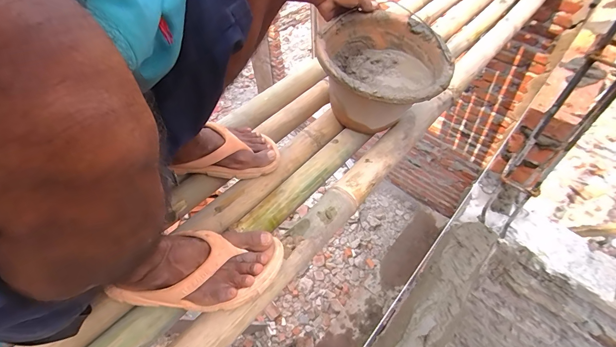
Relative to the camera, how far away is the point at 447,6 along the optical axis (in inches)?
44.01

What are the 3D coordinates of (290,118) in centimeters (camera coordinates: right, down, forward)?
(-4.0, -12.5, 70.0)

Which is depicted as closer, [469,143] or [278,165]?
[278,165]

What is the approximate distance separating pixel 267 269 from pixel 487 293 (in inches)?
22.63

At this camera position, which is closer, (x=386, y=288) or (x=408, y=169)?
(x=386, y=288)

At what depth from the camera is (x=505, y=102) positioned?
1.841 metres

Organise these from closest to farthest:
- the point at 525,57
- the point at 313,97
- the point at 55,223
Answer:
the point at 55,223 < the point at 313,97 < the point at 525,57

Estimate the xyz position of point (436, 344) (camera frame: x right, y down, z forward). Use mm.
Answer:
(192, 255, 469)

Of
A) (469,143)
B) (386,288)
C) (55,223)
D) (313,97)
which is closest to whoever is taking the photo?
(55,223)

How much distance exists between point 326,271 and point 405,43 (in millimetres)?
2140

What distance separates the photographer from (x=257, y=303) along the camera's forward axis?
45.8 centimetres

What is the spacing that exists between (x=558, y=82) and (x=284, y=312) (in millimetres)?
2264

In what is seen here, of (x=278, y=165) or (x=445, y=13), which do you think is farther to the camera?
(x=445, y=13)

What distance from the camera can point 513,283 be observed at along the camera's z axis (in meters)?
0.650

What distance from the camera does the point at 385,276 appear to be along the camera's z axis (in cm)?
242.5

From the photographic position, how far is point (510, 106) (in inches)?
72.10

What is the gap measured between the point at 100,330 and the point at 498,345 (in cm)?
92.3

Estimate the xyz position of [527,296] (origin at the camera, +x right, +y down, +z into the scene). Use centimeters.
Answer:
(45.2, 25.3, 64.7)

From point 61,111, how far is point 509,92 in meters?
2.150

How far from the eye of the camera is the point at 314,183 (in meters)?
0.610

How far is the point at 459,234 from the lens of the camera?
1.838ft

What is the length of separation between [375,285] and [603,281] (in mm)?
1968

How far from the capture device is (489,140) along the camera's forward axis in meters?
2.015
